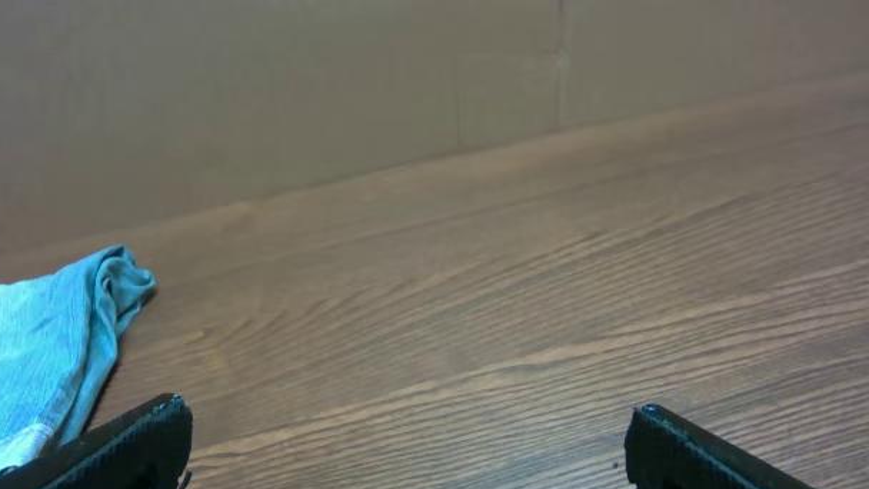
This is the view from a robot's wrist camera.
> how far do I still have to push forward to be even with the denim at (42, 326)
23.9 cm
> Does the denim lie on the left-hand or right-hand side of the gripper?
left
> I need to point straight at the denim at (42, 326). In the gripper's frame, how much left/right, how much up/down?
left 30.2 cm and down 14.2 cm
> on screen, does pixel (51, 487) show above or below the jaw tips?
below
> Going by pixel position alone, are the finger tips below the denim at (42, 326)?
yes
